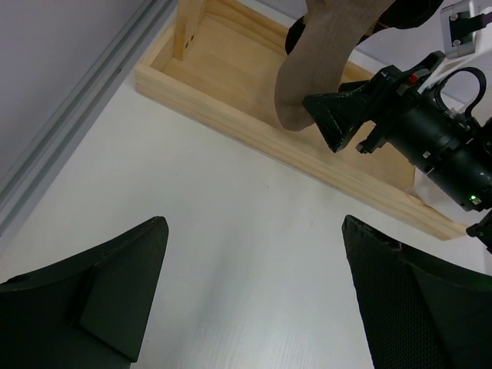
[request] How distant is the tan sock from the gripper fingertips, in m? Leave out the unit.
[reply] 0.238
